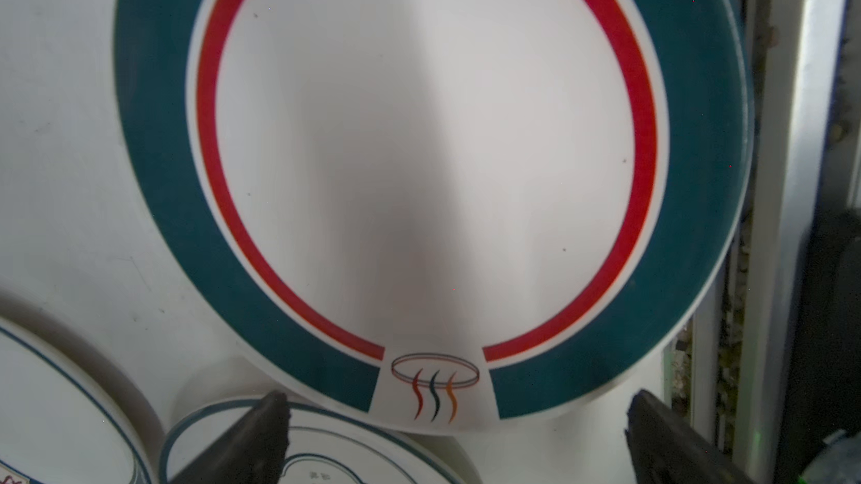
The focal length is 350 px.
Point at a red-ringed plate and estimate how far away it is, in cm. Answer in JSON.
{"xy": [424, 146], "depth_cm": 10.6}
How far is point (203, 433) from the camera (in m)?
0.165
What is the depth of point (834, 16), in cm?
8.5
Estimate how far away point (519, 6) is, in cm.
8.8
